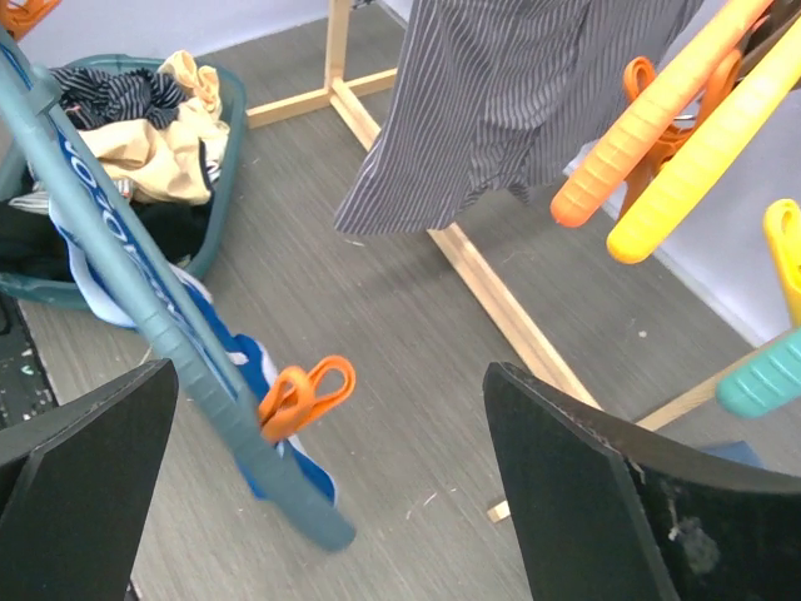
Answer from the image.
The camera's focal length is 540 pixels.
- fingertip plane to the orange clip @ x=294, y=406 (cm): 1.7
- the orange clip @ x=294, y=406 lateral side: left
